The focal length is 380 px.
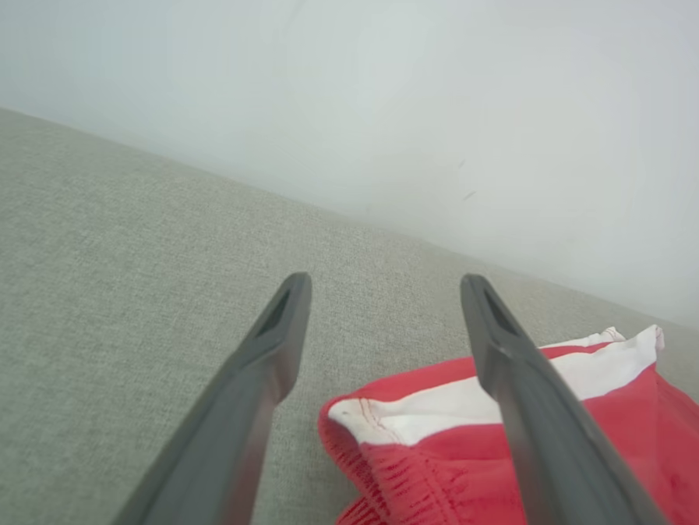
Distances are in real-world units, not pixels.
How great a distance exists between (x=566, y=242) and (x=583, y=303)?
193mm

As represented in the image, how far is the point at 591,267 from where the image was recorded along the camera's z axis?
1.870 feet

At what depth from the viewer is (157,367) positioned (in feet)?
0.53

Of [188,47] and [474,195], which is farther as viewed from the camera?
[474,195]

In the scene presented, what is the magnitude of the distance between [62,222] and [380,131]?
339 millimetres

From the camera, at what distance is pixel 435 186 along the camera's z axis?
494mm

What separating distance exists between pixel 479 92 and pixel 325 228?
0.870 feet

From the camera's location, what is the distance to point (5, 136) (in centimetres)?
25.2

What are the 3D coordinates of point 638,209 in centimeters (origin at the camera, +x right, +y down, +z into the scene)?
(41.6, -7.7, 50.9)

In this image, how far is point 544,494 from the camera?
58 millimetres

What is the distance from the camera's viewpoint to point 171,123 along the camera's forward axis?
447 mm

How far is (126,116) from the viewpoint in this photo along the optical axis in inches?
17.41

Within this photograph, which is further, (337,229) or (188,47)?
(188,47)

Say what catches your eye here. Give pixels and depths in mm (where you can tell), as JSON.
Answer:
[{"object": "pale wall", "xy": [496, 94], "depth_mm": 425}, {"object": "garment", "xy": [496, 445]}]

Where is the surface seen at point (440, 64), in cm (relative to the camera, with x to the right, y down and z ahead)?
(10.0, -21.6, 40.7)

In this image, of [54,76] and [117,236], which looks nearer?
[117,236]

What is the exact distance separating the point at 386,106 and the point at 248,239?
26.8 cm

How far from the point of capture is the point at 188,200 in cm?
26.6
